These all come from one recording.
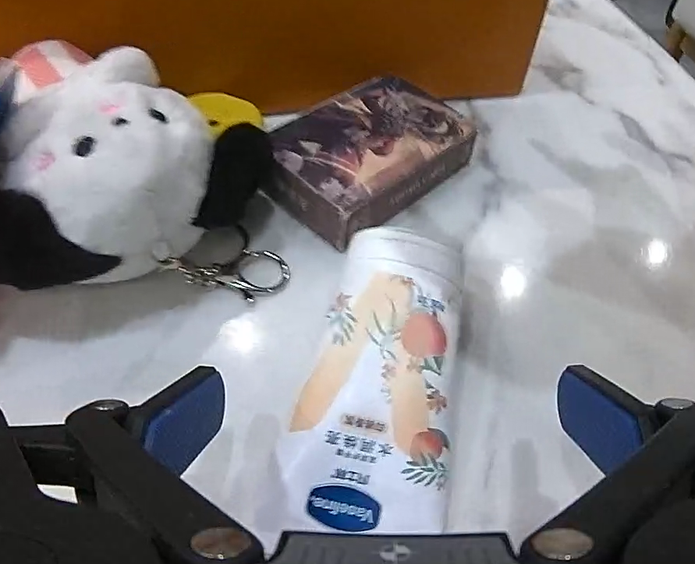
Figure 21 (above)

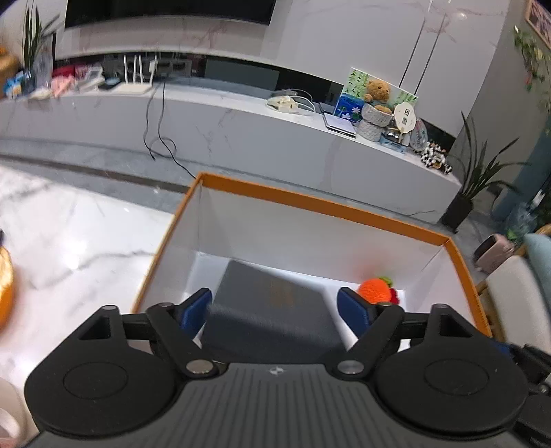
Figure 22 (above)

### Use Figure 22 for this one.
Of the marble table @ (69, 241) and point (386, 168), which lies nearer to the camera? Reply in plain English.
The marble table @ (69, 241) is the nearer one.

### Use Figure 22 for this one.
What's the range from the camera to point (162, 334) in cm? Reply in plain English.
Roughly 7.5 centimeters.

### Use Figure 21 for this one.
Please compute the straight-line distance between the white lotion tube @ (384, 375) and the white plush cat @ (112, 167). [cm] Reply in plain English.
approx 10.5 centimeters

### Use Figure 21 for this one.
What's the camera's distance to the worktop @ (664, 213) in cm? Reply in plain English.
It's about 26.0 centimeters away.

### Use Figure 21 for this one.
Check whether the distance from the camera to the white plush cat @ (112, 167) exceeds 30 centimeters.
Nope

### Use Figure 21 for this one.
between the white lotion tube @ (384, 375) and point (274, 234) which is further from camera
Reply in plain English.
Point (274, 234) sits farther back.

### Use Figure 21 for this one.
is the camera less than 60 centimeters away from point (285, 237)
Yep

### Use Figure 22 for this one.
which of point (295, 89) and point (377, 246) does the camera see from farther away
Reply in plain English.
Point (295, 89) is further away.

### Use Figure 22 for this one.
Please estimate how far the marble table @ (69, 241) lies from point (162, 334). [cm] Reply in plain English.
Roughly 29.6 centimeters.

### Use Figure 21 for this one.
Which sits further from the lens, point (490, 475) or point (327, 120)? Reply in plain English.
It would be point (327, 120).

